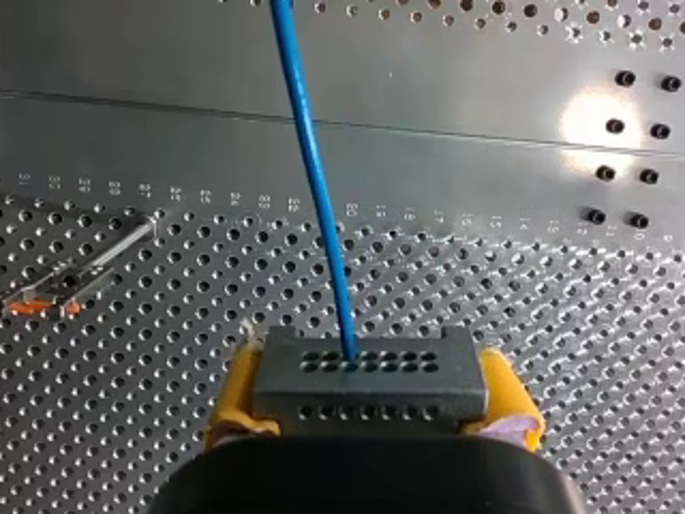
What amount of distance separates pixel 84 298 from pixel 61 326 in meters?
0.188

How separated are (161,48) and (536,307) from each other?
30.7cm

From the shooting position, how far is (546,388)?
18.77 inches

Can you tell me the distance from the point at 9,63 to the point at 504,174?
12.88 inches

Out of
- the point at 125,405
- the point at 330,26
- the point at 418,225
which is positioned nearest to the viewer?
the point at 330,26

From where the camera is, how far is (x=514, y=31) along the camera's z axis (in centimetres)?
40.8

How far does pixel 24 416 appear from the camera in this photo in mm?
490

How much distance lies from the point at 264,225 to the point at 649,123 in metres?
0.265

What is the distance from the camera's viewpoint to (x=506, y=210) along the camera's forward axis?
17.33 inches

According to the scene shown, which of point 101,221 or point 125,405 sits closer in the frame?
point 101,221

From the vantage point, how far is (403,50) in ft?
1.354

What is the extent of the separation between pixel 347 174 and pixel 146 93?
13.9 cm

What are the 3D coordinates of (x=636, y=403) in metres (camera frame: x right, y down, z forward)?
(0.222, 0.110, 0.479)

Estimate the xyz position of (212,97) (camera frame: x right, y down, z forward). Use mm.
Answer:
(-84, -103, 423)

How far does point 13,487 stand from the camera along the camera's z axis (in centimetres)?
50.9

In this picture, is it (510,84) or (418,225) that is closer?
(510,84)

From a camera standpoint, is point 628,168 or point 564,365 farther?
point 564,365

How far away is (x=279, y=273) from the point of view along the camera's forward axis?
0.455m

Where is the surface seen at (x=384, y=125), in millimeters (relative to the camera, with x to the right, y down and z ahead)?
(28, -87, 426)

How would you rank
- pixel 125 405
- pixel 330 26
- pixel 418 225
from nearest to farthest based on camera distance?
pixel 330 26
pixel 418 225
pixel 125 405

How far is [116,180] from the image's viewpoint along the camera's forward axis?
0.440 m

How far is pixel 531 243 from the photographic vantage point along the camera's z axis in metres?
0.446

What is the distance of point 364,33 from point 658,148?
208 millimetres
